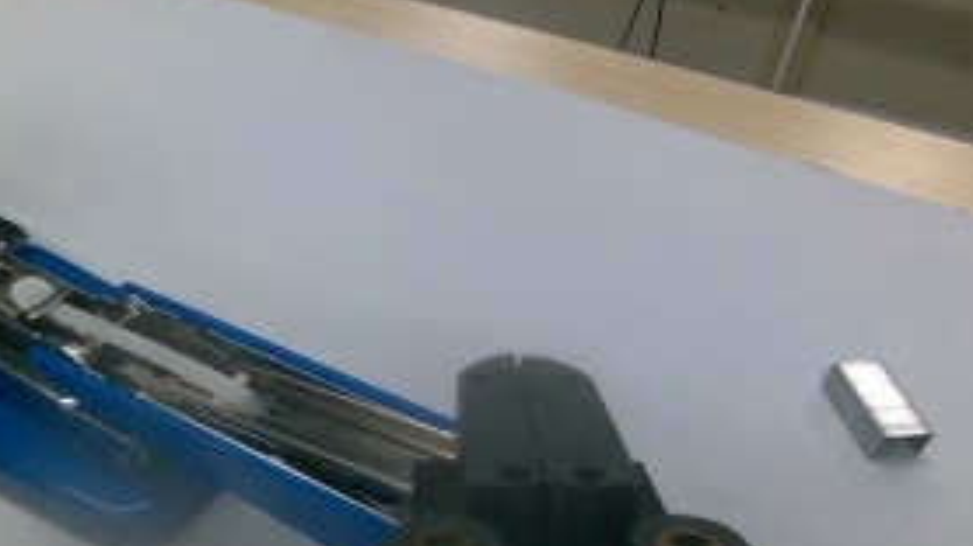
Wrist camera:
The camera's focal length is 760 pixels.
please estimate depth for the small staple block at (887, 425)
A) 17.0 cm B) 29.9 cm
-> A) 17.0 cm
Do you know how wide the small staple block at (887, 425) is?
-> 1.5 cm
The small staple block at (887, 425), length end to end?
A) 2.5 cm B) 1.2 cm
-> A) 2.5 cm
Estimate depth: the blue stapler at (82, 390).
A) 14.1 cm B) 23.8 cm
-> A) 14.1 cm
